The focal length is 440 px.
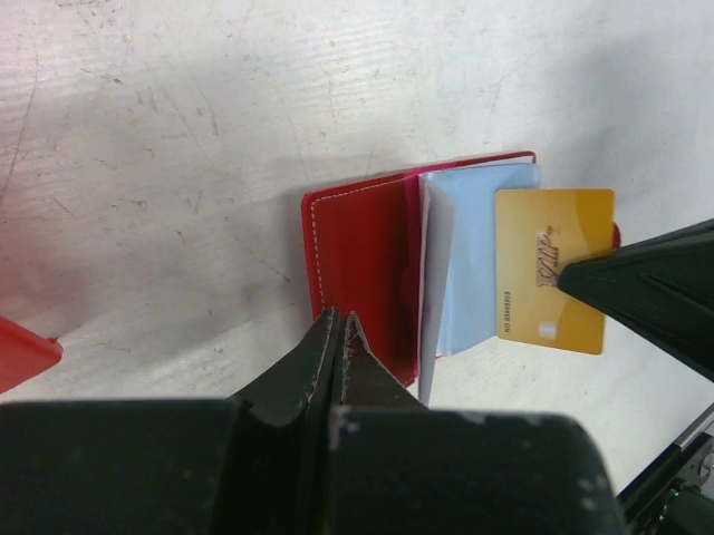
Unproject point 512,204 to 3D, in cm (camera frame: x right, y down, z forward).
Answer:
(8.0, -3.5, 22.2)

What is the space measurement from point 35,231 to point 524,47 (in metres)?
0.236

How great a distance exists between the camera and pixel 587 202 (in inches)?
7.89

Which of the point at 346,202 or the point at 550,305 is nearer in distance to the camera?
the point at 346,202

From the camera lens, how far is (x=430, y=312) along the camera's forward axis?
21.8 cm

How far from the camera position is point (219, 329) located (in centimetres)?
17.7

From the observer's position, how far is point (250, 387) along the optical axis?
0.085m

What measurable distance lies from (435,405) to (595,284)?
108mm

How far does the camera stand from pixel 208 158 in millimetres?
160

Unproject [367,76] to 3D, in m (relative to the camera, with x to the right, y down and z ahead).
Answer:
(0.005, -0.083, 0.186)

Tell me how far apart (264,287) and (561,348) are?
0.157 meters

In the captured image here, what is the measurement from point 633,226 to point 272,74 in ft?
0.934

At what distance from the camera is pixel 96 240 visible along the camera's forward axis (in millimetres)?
147

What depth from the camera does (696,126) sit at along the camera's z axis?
0.335 m

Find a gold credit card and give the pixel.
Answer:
(555, 268)

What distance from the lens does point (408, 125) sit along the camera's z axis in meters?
0.201

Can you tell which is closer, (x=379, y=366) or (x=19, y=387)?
(x=379, y=366)
